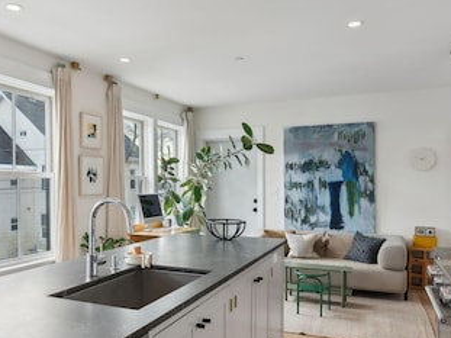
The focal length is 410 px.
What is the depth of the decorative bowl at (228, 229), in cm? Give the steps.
Endpoints: (206, 227), (245, 227)
True size: about 29.7 cm
Apparent size = 245 - 206 = 39 px
Depth = focal length * true size / apparent size = 410 * 29.7 / 39 = 312.2 cm
